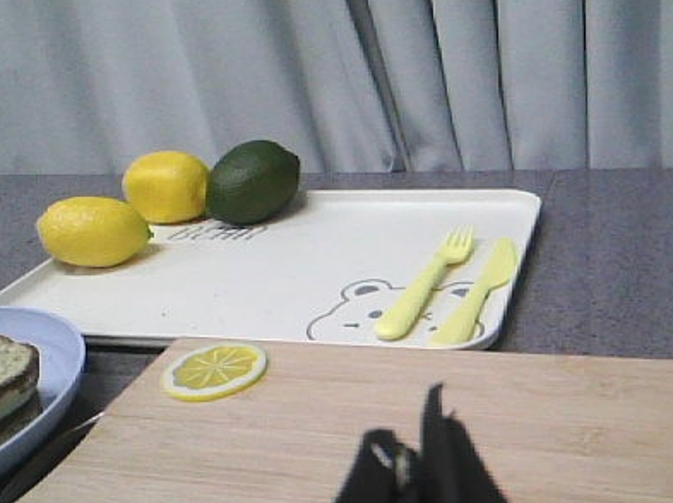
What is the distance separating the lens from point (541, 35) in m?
0.734

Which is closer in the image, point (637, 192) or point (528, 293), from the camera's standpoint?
point (528, 293)

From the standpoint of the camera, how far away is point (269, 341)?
0.514 metres

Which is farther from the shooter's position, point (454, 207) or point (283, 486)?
point (454, 207)

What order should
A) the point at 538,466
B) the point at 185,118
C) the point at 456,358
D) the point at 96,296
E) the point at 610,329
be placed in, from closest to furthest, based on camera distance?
the point at 538,466, the point at 456,358, the point at 610,329, the point at 96,296, the point at 185,118

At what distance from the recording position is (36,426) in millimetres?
441

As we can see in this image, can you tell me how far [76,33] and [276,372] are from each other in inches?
22.86

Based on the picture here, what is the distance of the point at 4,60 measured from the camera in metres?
0.942

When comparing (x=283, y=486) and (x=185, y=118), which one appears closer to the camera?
(x=283, y=486)

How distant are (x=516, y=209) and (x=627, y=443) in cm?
33.9

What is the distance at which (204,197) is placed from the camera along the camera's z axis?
760mm

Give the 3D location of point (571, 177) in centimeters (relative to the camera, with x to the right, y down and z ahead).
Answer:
(21.4, -6.8, 75.7)

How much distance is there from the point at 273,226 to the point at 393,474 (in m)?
0.642

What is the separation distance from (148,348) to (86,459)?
0.458 ft

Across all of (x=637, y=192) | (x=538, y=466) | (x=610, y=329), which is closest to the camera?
(x=538, y=466)

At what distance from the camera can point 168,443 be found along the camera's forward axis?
1.412 ft

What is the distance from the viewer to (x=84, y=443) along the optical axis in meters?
0.443

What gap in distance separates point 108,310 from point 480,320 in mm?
272

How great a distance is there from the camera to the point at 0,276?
723 millimetres

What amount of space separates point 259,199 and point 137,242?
0.343 feet

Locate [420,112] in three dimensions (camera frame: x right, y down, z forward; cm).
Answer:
(8.0, -13.4, 80.4)

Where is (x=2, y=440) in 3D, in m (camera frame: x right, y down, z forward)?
(-0.169, 0.097, 0.447)

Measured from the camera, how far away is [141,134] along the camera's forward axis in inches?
36.96
